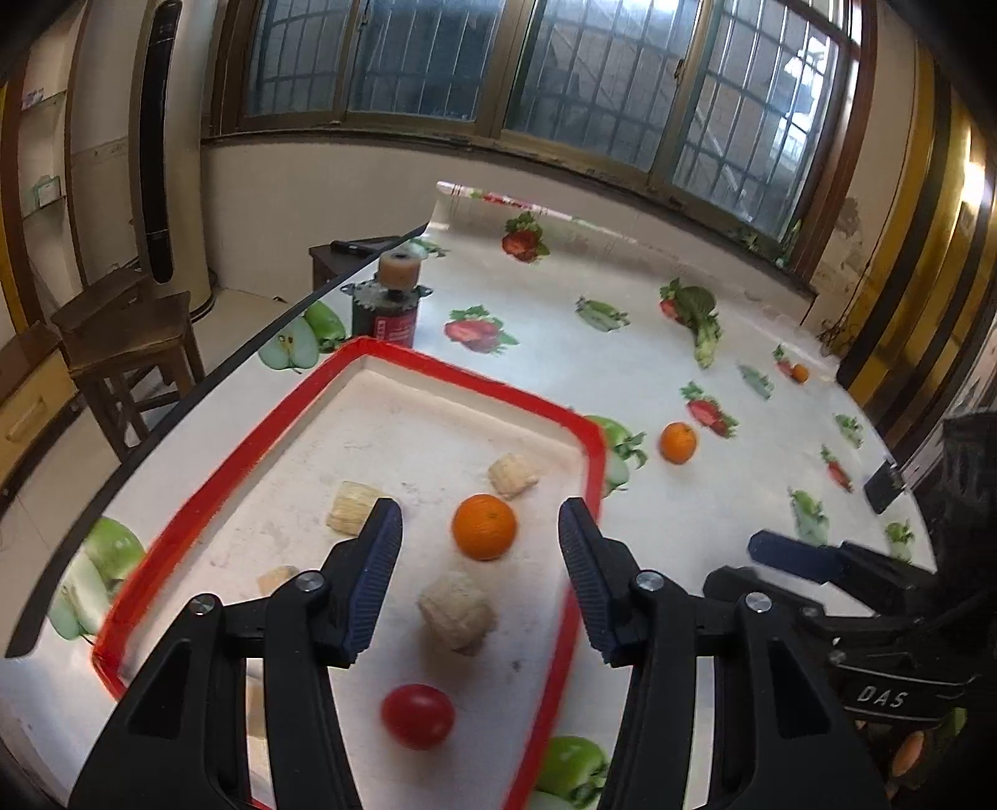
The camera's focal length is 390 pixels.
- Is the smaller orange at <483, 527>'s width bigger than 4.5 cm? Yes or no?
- No
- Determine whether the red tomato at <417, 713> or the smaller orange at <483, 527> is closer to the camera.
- The red tomato
